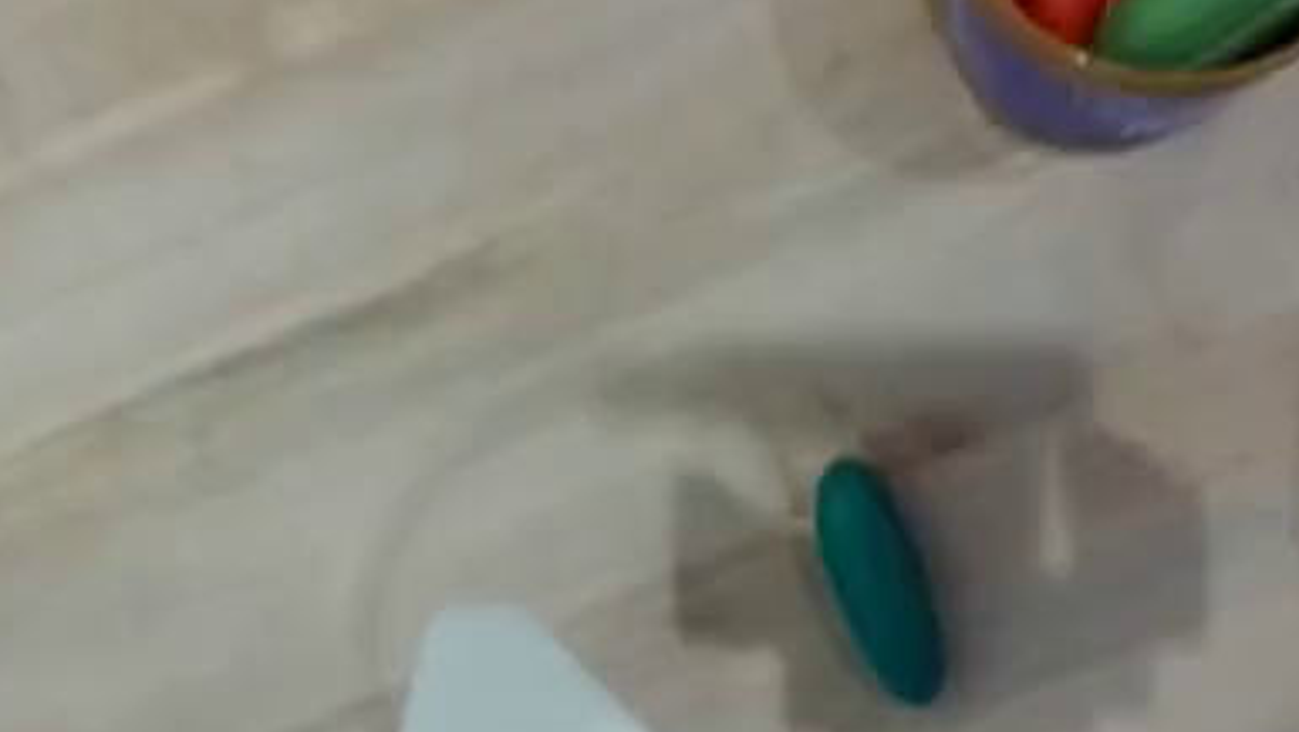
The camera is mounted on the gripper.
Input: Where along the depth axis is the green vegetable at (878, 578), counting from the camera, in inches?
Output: That's 17.4in.
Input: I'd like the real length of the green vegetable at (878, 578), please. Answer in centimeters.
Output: Roughly 9.3cm at its longest.
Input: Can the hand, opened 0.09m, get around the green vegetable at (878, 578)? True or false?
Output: true
